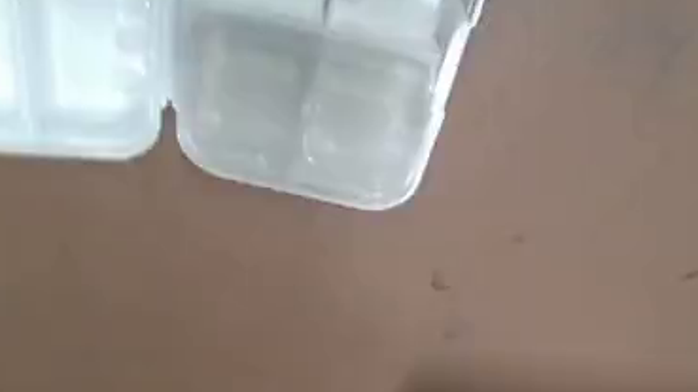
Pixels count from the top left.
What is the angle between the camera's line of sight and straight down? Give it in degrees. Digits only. 41
